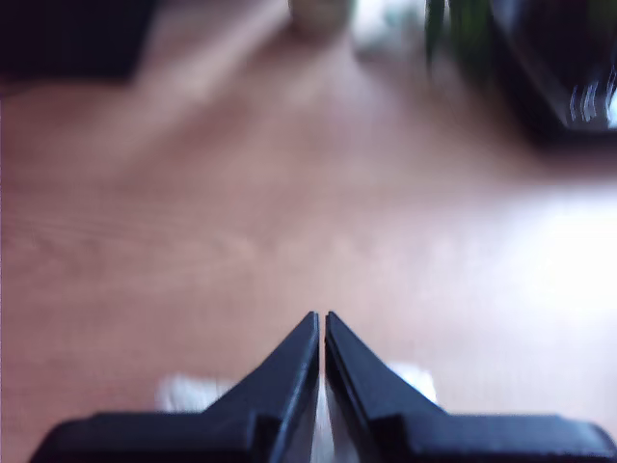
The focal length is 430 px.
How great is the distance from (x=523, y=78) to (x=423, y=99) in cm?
7.7

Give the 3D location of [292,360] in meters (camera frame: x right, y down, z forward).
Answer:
(-0.005, 0.028, 0.098)

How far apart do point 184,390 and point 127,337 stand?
47 mm

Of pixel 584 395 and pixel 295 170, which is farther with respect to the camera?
pixel 295 170

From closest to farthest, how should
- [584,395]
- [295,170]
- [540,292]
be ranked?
[584,395], [540,292], [295,170]

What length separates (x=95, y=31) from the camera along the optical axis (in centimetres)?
38.7

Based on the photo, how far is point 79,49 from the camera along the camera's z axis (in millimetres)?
373

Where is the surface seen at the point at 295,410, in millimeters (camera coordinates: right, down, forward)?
(-4, 34, 84)

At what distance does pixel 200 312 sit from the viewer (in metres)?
0.263

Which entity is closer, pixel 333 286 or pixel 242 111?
pixel 333 286

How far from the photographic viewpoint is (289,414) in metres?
0.079

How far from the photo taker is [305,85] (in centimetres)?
37.7

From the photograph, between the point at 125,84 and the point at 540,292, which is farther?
the point at 125,84

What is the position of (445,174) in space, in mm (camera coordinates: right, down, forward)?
(99, -45, 329)

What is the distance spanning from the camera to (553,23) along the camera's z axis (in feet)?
1.116

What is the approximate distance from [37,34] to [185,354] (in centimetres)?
32.6

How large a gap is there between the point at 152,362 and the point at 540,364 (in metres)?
0.222

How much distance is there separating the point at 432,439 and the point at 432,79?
0.382 meters

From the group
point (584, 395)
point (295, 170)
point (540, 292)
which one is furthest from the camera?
point (295, 170)

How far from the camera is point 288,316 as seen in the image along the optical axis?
0.264m

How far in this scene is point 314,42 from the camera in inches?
16.05

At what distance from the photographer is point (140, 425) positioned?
0.181 ft

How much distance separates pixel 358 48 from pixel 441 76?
0.080 meters
